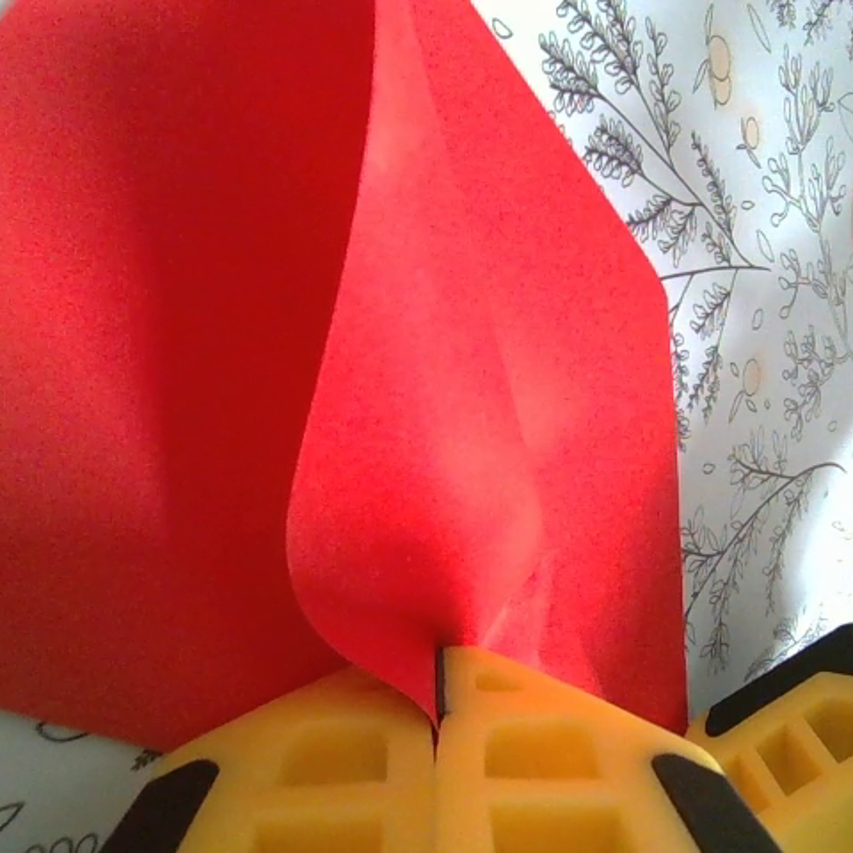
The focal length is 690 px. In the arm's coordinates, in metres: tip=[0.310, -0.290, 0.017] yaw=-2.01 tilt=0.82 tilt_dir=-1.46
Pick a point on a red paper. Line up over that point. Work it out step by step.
Red paper: pixel (103, 247)
Going straight down, the gripper lands at: (420, 675)
Gap right in the picture ≈ -0.039 m
Gap up in the picture ≈ 0.053 m
Picture right, in the arm's axes = (cos(yaw), sin(yaw)) = (cos(-2.01), sin(-2.01)) = (-0.425, -0.905)
Picture up, in the arm's axes = (-sin(yaw), cos(yaw)) = (0.905, -0.425)
Move = gap right * picture right + gap up * picture up = -0.039 * (-0.425, -0.905) + 0.053 * (0.905, -0.425) = (0.065, 0.013) m
New position = tip + move = (0.310, -0.290) + (0.065, 0.013) = (0.375, -0.277) m
Length of the move = sqrt(0.065^2 + 0.013^2) = 0.066 m
Lined up already (within 0.02 m)? 0.066 >= 0.02, so no
